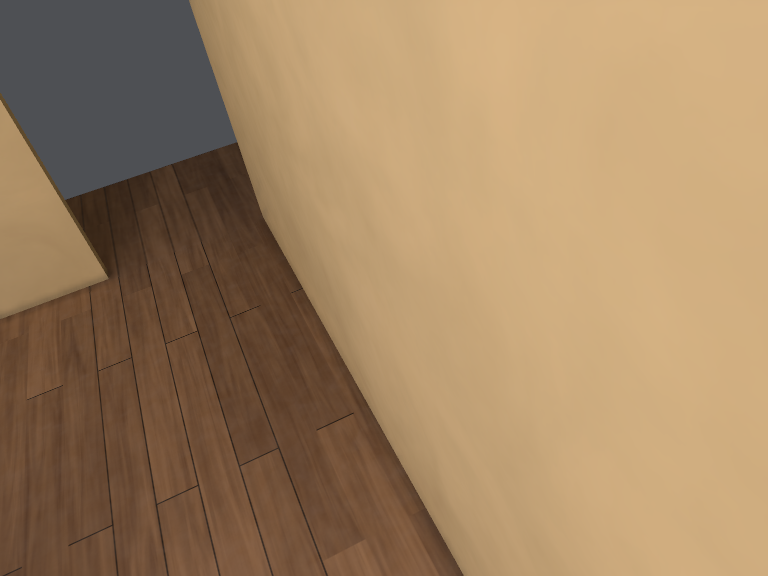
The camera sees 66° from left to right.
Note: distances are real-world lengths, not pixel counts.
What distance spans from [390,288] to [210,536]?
98.8 centimetres

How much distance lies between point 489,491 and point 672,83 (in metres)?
0.71

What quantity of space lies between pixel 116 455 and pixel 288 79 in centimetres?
130.2

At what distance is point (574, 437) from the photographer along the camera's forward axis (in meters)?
0.53

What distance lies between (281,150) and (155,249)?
1363mm

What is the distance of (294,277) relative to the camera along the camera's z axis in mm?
2281

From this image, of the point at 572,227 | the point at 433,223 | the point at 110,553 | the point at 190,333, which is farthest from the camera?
the point at 190,333

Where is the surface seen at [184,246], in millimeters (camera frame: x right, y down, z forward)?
(-864, -180, 2547)

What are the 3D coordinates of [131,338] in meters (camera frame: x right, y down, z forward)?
(-0.925, 0.185, 2.155)

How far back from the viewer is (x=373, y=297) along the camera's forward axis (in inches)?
43.40

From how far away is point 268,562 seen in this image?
1.46m

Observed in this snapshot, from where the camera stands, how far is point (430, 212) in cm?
64.8

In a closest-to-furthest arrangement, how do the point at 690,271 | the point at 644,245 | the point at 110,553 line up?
the point at 690,271 → the point at 644,245 → the point at 110,553

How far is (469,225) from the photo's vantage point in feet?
1.85

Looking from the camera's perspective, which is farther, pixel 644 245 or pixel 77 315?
pixel 77 315

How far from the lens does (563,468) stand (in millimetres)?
581

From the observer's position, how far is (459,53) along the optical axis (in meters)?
0.45

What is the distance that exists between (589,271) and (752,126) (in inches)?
6.55

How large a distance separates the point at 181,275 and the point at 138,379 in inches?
21.22

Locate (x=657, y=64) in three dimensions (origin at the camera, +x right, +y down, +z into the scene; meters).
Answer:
(0.132, -0.108, 0.283)

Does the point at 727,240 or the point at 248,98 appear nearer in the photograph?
the point at 727,240

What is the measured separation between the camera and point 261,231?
2547mm

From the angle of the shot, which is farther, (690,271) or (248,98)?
(248,98)
